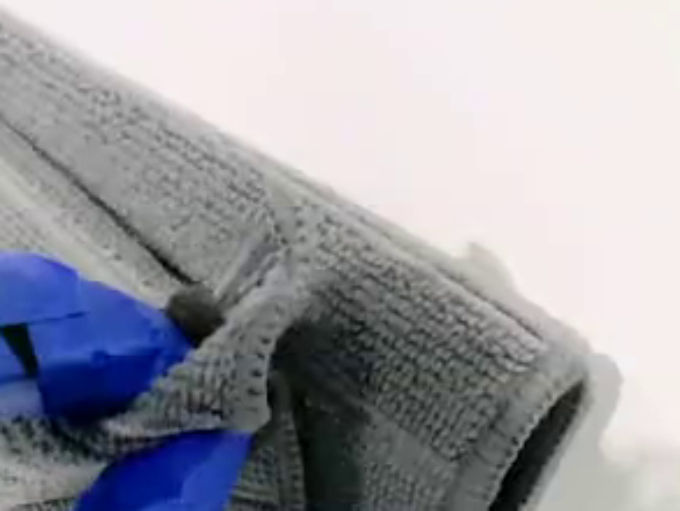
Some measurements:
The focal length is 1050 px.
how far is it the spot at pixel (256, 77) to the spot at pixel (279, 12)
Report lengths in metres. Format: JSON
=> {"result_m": 0.012}
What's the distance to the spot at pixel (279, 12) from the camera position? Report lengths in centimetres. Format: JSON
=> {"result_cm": 18.6}
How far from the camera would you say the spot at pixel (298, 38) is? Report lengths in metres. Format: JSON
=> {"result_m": 0.185}
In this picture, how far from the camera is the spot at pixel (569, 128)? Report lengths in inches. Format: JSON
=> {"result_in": 6.5}
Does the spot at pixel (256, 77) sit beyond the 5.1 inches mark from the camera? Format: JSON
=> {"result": true}
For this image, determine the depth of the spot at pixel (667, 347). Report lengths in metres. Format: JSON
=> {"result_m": 0.164}
